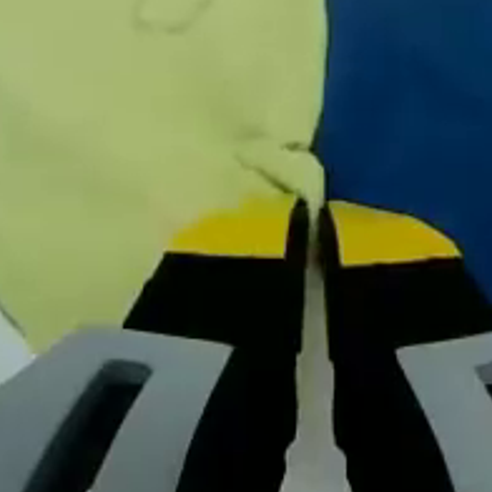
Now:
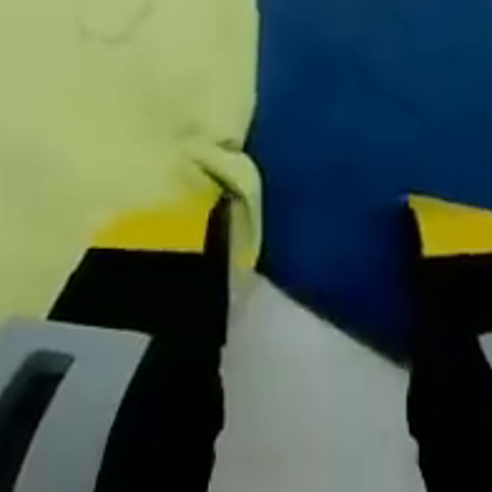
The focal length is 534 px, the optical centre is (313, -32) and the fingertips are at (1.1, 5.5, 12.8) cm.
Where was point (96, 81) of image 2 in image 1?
[159, 72]
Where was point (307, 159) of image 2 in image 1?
[370, 162]
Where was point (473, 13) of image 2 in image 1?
out of view
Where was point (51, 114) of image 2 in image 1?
[113, 102]
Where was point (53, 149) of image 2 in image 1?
[115, 138]
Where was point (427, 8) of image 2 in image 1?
[491, 11]
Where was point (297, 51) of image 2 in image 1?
[365, 51]
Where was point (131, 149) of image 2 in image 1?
[187, 144]
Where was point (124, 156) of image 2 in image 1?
[180, 151]
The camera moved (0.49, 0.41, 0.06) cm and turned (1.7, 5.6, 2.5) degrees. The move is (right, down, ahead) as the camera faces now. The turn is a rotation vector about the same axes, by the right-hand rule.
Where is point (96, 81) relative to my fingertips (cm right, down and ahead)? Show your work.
Match in image 1: (159, 72)
Lens distortion: too large to triangulate
Estimated depth: about 16.0 cm
Right of the camera: about -7.0 cm
Down from the camera: about 3.7 cm
Offset = (right, down, depth) - fingertips = (-7.0, 3.7, 16.0) - (1.1, 5.5, 12.8) = (-8.1, -1.8, 3.2) cm
Between the fingers? no
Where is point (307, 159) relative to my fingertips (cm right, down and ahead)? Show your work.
Match in image 1: (370, 162)
Lens distortion: too large to triangulate
Estimated depth: about 13.3 cm
Right of the camera: about -0.2 cm
Down from the camera: about 5.0 cm
Offset = (right, down, depth) - fingertips = (-0.2, 5.0, 13.3) - (1.1, 5.5, 12.8) = (-1.3, -0.5, 0.5) cm
Between the fingers? maybe
